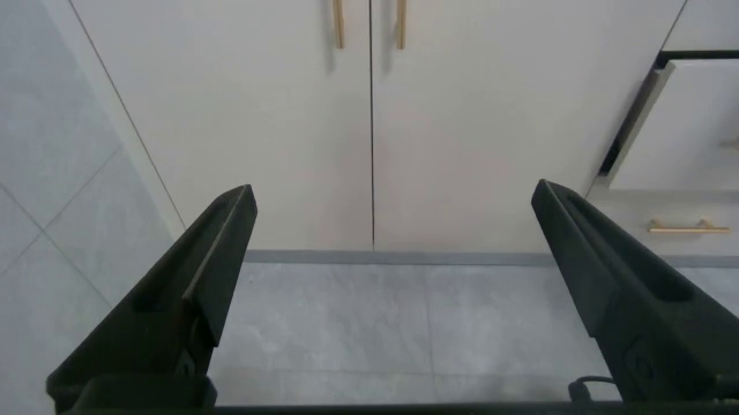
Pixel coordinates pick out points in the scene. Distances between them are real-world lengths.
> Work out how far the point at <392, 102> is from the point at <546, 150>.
approximately 26.9 cm
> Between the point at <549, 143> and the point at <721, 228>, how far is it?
approximately 46.7 cm
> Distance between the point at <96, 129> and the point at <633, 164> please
approximately 83.9 cm
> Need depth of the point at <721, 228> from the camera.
approximately 74.2 cm
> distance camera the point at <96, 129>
approximately 54.4 cm
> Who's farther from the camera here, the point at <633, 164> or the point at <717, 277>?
the point at <717, 277>
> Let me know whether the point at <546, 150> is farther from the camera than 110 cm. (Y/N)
N
